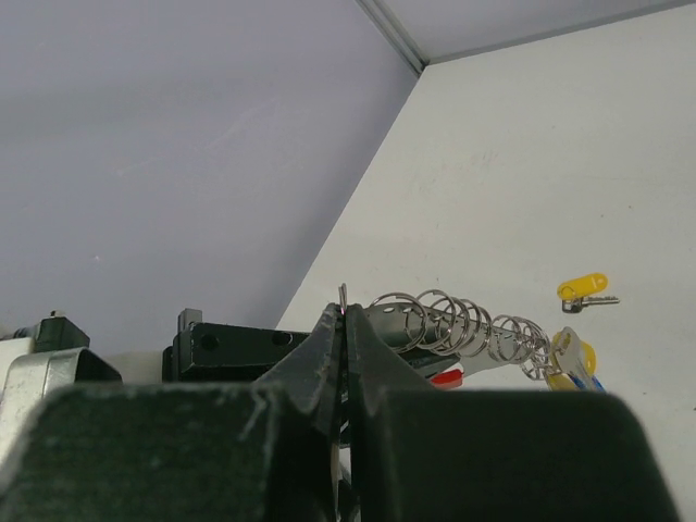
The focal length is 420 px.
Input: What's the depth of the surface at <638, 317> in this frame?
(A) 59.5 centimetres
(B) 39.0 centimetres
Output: B
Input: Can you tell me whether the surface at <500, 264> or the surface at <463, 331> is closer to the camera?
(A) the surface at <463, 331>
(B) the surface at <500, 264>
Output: A
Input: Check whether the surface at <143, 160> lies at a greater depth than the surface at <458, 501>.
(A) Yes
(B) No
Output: A
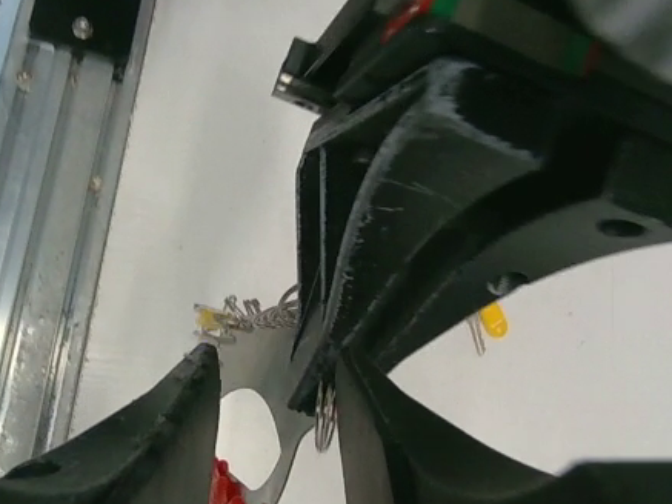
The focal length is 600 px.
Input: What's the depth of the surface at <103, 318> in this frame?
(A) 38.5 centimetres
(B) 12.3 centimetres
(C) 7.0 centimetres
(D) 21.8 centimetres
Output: A
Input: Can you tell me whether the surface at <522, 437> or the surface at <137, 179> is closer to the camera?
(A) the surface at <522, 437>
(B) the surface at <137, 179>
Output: B
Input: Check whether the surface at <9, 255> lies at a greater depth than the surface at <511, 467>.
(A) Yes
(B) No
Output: A
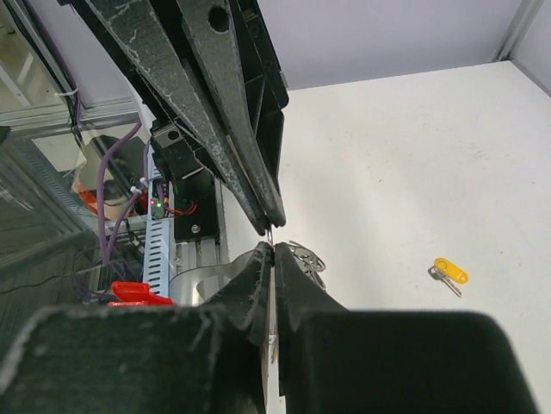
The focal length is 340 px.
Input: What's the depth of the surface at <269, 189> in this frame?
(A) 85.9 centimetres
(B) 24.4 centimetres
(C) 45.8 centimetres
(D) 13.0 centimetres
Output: D
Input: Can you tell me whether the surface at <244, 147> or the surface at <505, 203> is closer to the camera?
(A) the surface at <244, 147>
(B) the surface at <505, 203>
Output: A
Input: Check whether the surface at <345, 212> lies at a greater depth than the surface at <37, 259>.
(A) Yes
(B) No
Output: B
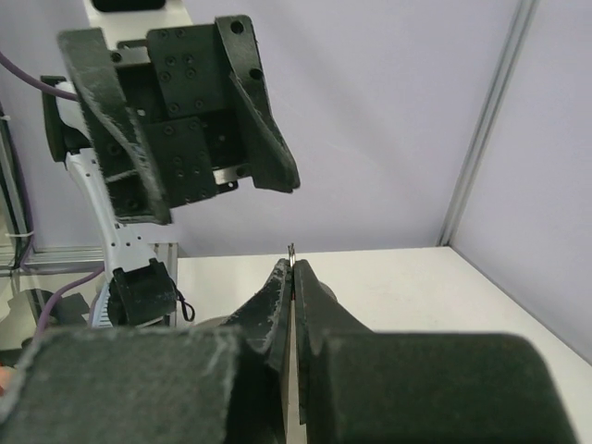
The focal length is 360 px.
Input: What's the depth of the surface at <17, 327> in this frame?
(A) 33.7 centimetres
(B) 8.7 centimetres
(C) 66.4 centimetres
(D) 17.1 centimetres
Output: C
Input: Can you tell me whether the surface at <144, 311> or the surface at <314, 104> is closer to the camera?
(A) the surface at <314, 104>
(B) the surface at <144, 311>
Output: B
